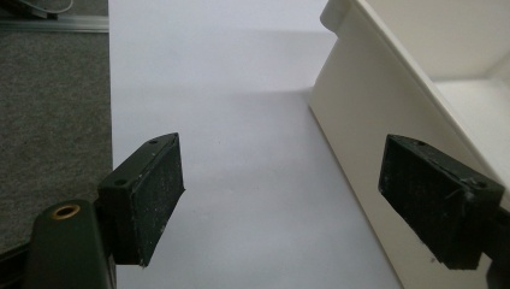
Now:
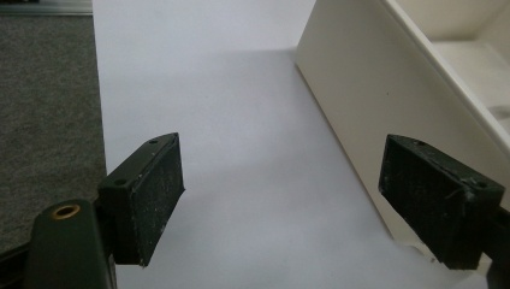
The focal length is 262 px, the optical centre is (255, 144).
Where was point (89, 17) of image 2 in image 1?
[104, 34]
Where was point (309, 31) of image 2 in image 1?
[325, 76]
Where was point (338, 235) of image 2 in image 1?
out of view
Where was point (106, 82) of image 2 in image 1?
[120, 123]
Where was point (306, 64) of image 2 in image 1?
[320, 106]
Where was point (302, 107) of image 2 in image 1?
[315, 150]
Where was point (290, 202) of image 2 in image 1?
[302, 255]
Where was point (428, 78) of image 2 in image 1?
[452, 143]
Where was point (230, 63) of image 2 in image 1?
[243, 103]
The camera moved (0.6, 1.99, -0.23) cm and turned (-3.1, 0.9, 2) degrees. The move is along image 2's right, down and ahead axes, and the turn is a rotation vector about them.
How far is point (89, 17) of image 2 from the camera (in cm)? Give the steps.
Match in image 1: (104, 34)
Lens distortion: small
Without the rotation = (104, 34) rotated by (3.1, -0.9, -2) degrees = (91, 21)
Disparity in y = 21 - 17 = 4 px, too small to triangulate
Estimated depth ≈ 98.8 cm
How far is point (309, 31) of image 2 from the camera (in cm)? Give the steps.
Match in image 1: (325, 76)
Lens distortion: small
Without the rotation = (325, 76) rotated by (3.1, -0.9, -2) degrees = (319, 59)
Disparity in y = 59 - 31 = 28 px
Pixels from centre = 59 - 144 = -85 px
Depth = (focal length × move down - pixels from centre × move ahead) / disparity = (262 × 1.99 - (-85) × (-0.23)) / 28 = (521.38 - 19.55) / 28 = 501.83 / 28 = 17.9 cm
